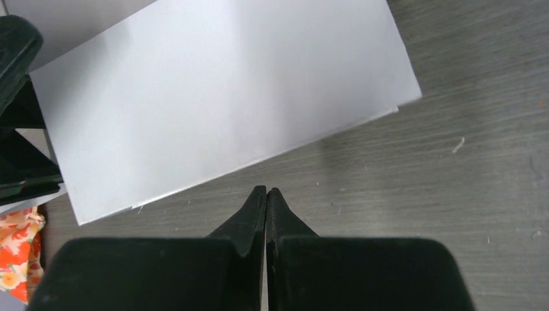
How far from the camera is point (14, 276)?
45.8 centimetres

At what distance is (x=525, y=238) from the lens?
183 mm

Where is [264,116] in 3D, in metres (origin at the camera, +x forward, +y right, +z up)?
(0.120, -0.003, 0.018)

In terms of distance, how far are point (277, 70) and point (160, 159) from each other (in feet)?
0.218

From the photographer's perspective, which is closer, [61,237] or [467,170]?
[467,170]

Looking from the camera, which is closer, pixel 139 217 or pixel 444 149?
pixel 444 149

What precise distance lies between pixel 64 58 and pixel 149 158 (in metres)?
0.070

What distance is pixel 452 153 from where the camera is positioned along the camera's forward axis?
0.194 metres

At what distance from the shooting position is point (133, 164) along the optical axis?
13.2 cm

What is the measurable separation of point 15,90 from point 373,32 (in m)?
0.143

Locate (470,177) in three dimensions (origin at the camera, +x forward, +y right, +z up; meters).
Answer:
(0.191, 0.138, -0.013)

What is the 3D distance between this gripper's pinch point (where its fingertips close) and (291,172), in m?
0.105

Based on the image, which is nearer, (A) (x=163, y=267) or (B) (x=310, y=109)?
(A) (x=163, y=267)

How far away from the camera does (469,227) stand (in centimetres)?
19.6

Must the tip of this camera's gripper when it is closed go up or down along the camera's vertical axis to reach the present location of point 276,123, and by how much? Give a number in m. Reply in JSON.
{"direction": "up", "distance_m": 0.033}

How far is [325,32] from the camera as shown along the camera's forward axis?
11.7 cm

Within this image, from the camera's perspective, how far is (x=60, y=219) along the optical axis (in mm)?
445

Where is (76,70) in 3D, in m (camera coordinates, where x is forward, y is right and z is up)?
(0.139, -0.097, 0.044)

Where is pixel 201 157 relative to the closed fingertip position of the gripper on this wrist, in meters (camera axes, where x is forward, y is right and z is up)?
(-0.024, -0.028, 0.019)

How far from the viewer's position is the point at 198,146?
125mm

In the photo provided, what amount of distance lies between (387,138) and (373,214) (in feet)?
0.204

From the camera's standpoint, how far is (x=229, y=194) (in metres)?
0.286

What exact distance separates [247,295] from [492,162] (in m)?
0.200

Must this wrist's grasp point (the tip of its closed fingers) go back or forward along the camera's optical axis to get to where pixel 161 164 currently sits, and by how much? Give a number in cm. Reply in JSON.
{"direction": "back", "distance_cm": 2.1}

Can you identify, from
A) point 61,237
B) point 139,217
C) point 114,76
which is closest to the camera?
point 114,76

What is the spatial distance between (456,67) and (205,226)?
0.878 feet

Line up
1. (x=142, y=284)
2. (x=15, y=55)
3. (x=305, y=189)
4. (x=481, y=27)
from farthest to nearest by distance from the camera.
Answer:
(x=305, y=189) > (x=481, y=27) > (x=15, y=55) > (x=142, y=284)
